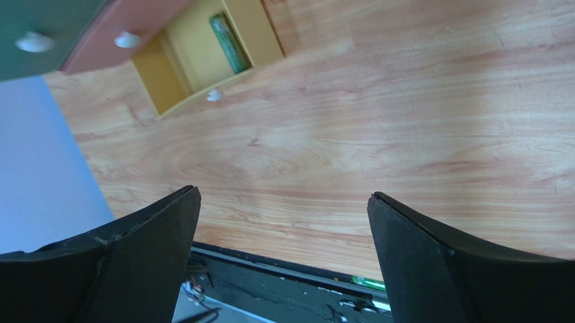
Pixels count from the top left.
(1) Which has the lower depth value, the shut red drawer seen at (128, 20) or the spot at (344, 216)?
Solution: The shut red drawer seen at (128, 20).
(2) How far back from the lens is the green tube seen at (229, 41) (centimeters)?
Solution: 32.6 centimeters.
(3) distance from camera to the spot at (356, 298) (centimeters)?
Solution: 41.2 centimeters.
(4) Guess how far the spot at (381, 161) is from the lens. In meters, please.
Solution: 0.308 meters.
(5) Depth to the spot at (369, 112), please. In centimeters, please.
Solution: 29.4 centimeters.
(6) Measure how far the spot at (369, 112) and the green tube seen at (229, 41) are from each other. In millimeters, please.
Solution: 174 millimeters.
